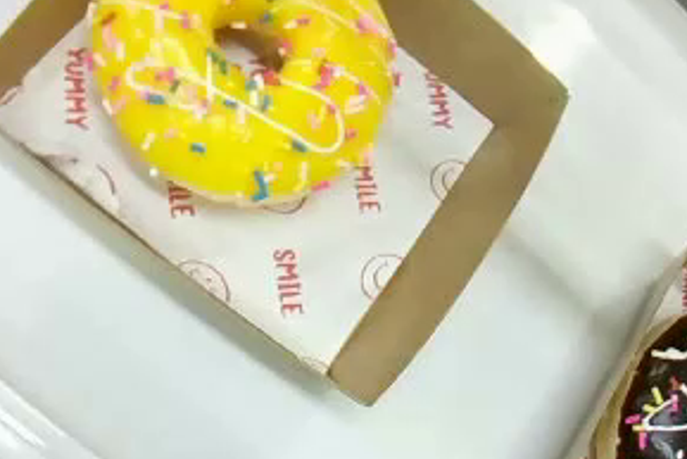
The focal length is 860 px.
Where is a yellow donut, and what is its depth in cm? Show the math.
Location: (241, 134)
Edge pixels: (93, 57), (391, 57)
Apparent size = 391 − 93 = 298 px
Actual size ≈ 8.8 cm
Distance from the camera = focal length × actual size ÷ apparent size = 860 × 8.8 ÷ 298 = 25.4 cm
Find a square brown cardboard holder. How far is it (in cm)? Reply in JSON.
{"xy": [443, 27], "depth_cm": 27.1}
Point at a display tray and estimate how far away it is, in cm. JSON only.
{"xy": [20, 317], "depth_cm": 24.2}
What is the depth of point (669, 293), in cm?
27.5
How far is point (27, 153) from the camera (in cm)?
23.7
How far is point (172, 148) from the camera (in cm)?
23.1
